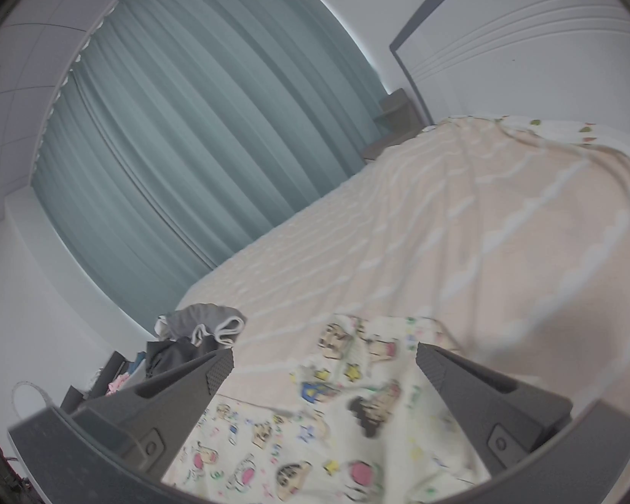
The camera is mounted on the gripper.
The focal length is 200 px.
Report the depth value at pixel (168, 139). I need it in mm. 1016
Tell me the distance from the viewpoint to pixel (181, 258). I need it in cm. 144.4
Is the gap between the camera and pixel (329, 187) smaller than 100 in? Yes
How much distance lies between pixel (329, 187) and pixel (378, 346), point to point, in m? 1.173
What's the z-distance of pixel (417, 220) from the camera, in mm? 283
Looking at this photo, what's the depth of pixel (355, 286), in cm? 33.7
